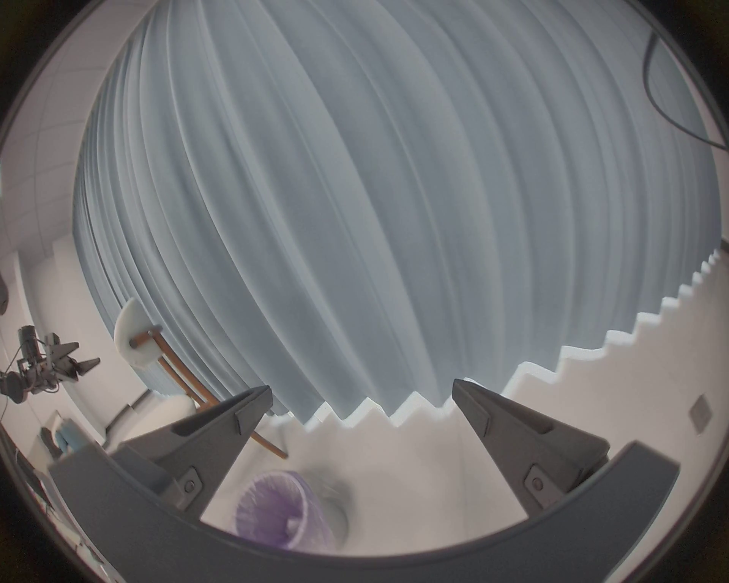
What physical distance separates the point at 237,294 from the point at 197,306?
7.97 inches

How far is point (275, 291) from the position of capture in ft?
1.769

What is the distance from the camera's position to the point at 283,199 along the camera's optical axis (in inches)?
15.49

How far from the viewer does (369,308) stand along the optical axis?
1.732ft

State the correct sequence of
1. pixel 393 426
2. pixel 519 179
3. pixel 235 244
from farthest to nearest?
1. pixel 393 426
2. pixel 235 244
3. pixel 519 179

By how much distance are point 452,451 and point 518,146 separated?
779mm

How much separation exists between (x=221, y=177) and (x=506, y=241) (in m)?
0.714

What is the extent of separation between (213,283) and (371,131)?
2.036 feet

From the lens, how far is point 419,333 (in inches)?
18.10

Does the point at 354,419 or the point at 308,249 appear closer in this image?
the point at 308,249

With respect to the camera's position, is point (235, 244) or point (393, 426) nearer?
point (235, 244)

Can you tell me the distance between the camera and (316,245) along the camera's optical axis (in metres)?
0.442

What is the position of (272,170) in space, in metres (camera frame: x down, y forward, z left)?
(-0.270, 0.371, 0.203)

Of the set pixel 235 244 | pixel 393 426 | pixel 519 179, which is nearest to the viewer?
pixel 519 179

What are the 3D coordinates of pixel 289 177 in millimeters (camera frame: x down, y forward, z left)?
(-258, 392, 169)

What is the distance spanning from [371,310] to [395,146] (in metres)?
0.399

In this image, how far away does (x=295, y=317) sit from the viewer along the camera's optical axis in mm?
575

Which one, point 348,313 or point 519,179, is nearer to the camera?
point 519,179

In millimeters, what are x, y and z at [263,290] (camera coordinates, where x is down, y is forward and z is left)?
(-4, 521, 286)

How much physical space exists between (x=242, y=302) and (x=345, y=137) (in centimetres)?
58.0

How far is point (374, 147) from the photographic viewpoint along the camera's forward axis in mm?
343

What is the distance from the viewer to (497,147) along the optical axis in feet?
0.905

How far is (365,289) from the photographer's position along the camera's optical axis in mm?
514
